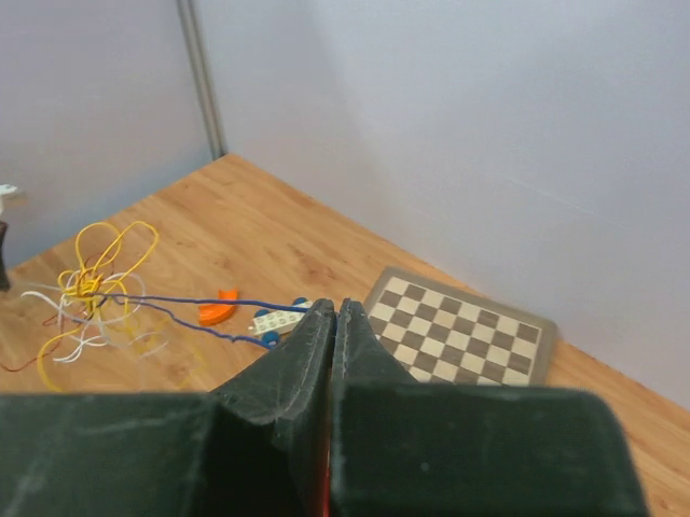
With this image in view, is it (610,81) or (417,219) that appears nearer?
(610,81)

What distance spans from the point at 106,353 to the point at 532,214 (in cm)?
66.6

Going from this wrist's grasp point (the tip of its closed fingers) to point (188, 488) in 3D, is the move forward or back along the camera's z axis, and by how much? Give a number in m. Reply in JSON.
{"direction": "back", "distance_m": 0.116}

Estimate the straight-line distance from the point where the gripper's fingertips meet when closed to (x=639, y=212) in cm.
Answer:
52.8

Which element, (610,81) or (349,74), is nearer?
(610,81)

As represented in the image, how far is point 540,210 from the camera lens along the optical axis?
2.051 feet

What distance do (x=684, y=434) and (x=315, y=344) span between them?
726 millimetres

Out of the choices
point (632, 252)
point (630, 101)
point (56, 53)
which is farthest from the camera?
point (56, 53)

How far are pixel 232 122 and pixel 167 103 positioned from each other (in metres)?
0.138

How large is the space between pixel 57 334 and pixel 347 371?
0.806 metres

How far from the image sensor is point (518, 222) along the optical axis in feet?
2.170

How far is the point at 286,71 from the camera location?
82.2 centimetres

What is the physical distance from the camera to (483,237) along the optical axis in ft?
2.365

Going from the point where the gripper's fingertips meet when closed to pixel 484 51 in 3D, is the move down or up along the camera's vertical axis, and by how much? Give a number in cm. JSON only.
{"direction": "up", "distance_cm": 27.1}

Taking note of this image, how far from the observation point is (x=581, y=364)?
692 mm

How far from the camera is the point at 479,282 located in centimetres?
78.2

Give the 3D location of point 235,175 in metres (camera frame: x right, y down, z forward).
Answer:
(-0.246, -0.188, 1.046)

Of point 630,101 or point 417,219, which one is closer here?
point 630,101

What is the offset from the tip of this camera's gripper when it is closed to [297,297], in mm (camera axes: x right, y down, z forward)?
(-77, 50, 641)

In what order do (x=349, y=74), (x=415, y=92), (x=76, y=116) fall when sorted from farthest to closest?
(x=76, y=116), (x=349, y=74), (x=415, y=92)

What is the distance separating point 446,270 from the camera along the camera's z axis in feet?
2.698

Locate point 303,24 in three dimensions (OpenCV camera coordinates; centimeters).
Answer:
(-6.6, -37.4, 73.4)

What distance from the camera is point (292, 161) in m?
0.958

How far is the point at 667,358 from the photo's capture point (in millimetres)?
615

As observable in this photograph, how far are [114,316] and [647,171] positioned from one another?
2.581ft

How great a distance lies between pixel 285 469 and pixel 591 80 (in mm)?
564

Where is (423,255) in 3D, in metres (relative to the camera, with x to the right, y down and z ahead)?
(0.143, -0.005, 0.843)
